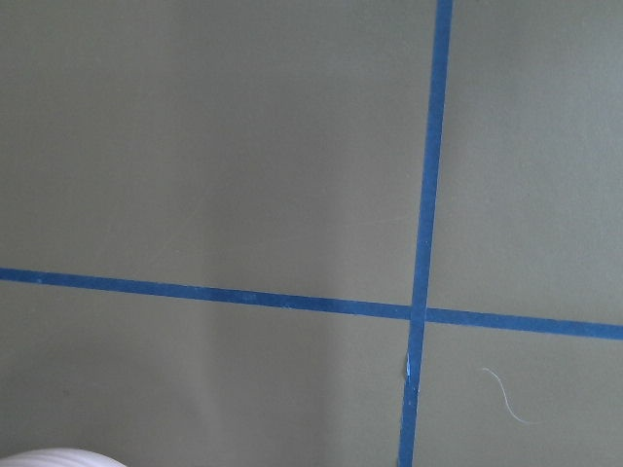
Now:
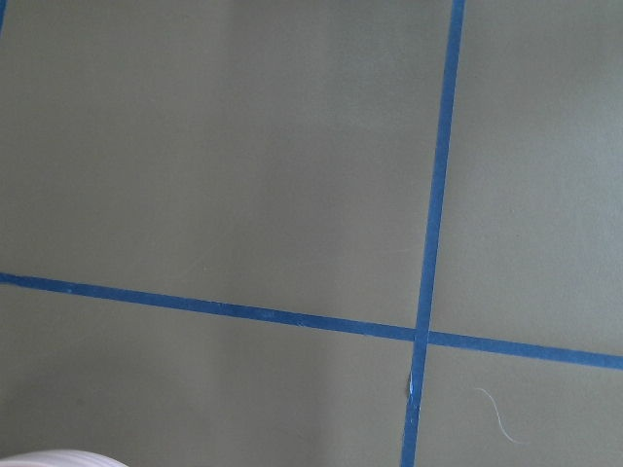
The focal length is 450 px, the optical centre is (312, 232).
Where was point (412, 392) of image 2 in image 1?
[409, 374]
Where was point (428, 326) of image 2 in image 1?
[426, 302]
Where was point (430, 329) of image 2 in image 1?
[428, 305]
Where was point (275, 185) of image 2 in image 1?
[246, 152]
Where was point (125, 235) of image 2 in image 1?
[89, 219]
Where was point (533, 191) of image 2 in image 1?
[548, 140]
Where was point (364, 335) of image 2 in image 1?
[355, 315]
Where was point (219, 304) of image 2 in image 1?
[196, 288]
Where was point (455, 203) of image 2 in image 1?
[453, 161]
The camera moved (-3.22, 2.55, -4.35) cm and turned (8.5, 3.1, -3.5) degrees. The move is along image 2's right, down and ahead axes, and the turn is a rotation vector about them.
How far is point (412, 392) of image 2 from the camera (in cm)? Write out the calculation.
In image 1: (409, 374)
Lens distortion: small
With the camera's turn undone = (409, 374) rotated by (-8.5, -3.1, 3.5) degrees = (378, 455)
Disparity in y = 455 − 392 = 63 px
Pixels from centre = 455 − 232 = 223 px
Depth = (focal length × move down − pixels from centre × move ahead) / disparity = (450 × 2.55 − 223 × (-4.35)) / 63 = (1147.5 − (-970.05)) / 63 = 2117.55 / 63 = 33.6 cm
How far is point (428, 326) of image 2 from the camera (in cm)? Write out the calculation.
In image 1: (426, 302)
Lens distortion: small
With the camera's turn undone = (426, 302) rotated by (-8.5, -3.1, 3.5) degrees = (397, 378)
Disparity in y = 378 − 326 = 52 px
Pixels from centre = 378 − 232 = 146 px
Depth = (focal length × move down − pixels from centre × move ahead) / disparity = (450 × 2.55 − 146 × (-4.35)) / 52 = (1147.5 − (-635.1)) / 52 = 1782.6 / 52 = 34.3 cm
